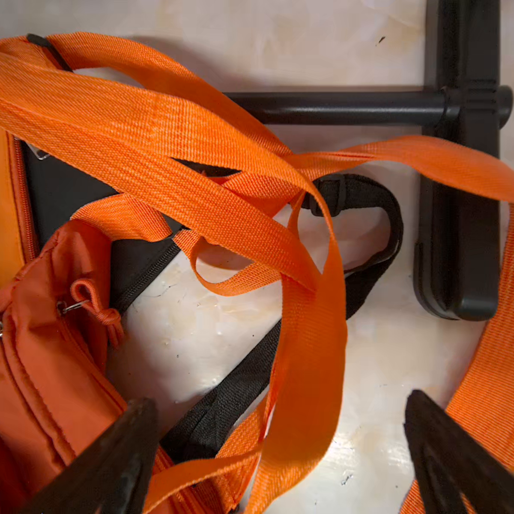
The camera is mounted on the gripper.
the orange strap approach depth from the gripper tips = 8.9 centimetres
jaw alignment to the orange strap = left 8.3 centimetres, up 7.3 centimetres
